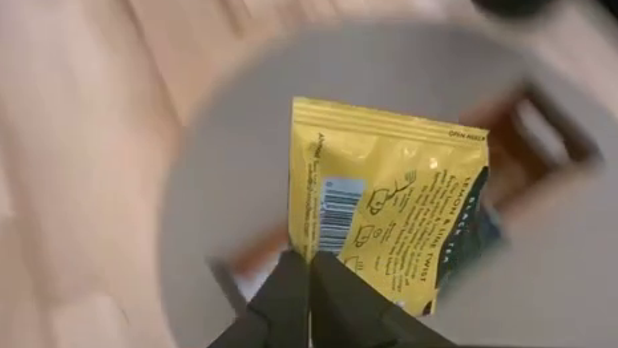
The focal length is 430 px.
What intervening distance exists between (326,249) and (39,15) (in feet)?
1.24

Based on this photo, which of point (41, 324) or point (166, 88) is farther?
point (166, 88)

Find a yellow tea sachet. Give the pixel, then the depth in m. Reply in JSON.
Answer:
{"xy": [390, 209], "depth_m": 0.122}

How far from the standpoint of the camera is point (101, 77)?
344 millimetres

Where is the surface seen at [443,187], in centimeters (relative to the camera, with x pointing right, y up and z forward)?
(3.7, -0.4, 12.5)

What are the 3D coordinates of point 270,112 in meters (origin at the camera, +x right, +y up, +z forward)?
(-0.032, 0.049, 0.348)

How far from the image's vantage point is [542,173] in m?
0.32

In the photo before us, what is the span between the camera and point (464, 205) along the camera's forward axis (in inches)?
5.16

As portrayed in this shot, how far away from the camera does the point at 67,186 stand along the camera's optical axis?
1.004 ft

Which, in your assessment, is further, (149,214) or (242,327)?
(149,214)

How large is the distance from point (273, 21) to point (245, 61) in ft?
0.16

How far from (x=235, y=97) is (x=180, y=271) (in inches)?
5.74

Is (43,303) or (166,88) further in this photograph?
(166,88)

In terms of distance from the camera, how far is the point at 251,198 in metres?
0.32

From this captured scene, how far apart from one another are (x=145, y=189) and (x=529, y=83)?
0.907 feet

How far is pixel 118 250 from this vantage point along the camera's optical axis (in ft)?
0.96

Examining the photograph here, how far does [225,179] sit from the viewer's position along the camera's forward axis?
32.2 cm

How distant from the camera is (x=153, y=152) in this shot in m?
0.32
